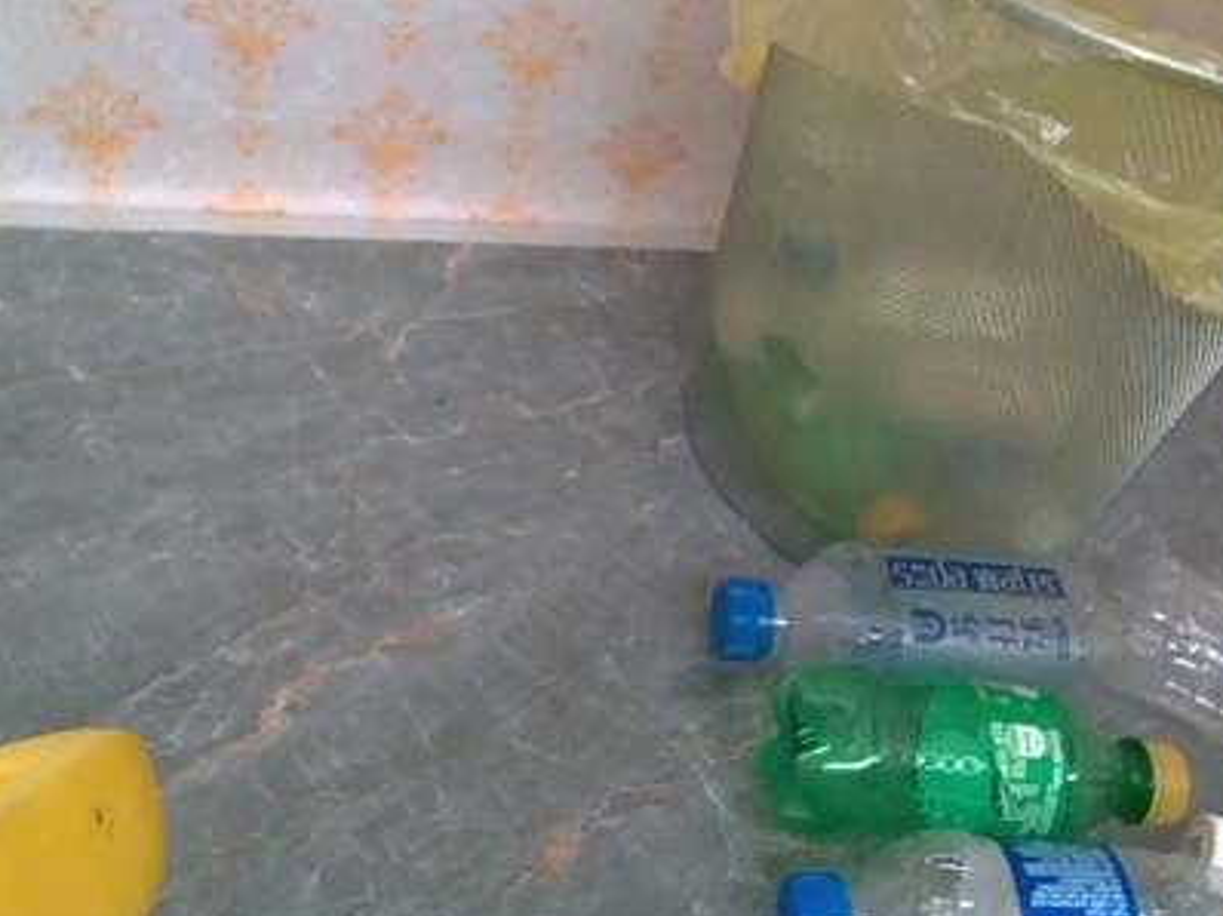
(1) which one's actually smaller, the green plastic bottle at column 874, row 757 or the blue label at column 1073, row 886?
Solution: the blue label
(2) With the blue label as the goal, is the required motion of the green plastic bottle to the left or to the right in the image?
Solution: right
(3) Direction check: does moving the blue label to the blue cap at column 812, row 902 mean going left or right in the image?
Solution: left
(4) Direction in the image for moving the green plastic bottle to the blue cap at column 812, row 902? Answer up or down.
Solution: down
